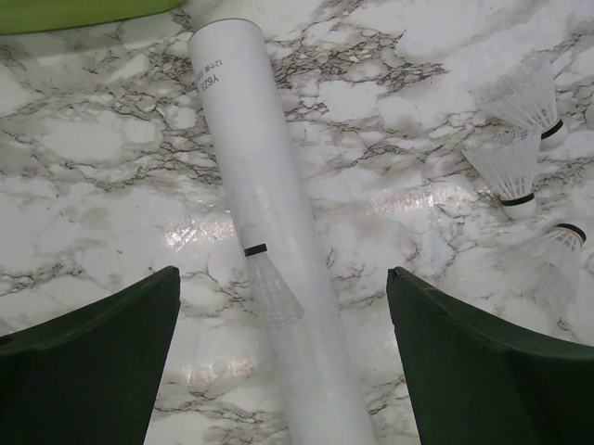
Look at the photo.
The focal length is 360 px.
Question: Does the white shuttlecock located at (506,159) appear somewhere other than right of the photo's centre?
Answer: No

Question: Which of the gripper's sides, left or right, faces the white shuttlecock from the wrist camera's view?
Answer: Right

